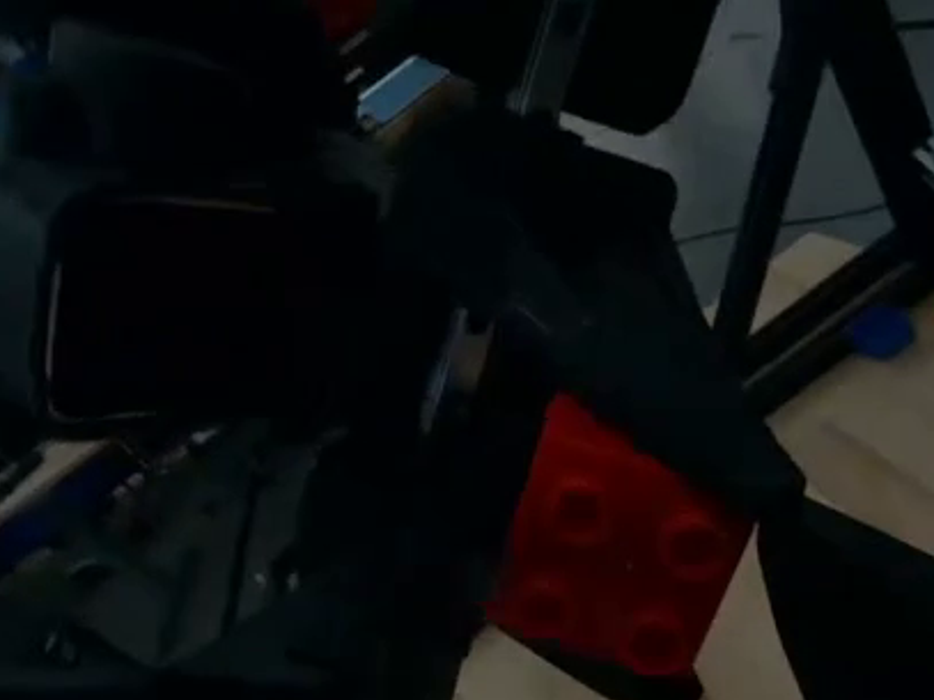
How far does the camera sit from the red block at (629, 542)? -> Roughly 10.4 cm.
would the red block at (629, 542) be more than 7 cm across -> no
